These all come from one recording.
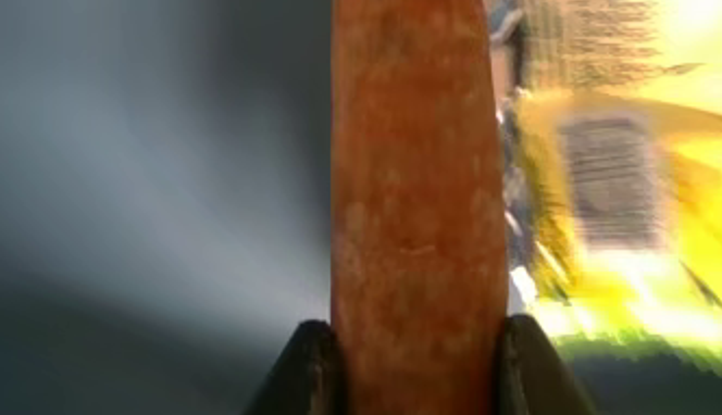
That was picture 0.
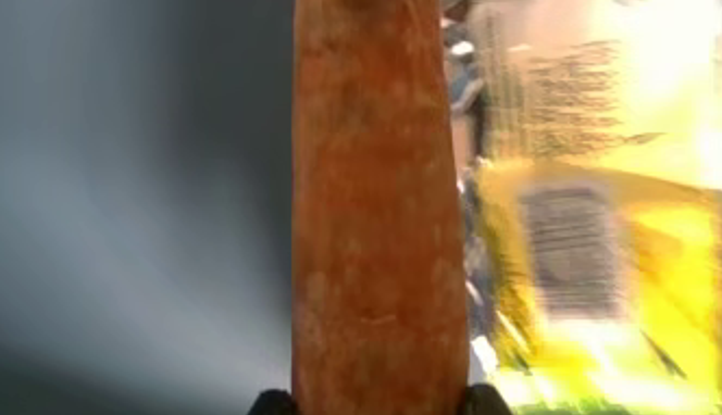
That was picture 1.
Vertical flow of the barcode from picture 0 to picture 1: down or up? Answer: down
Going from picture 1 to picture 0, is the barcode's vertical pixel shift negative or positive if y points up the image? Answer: positive
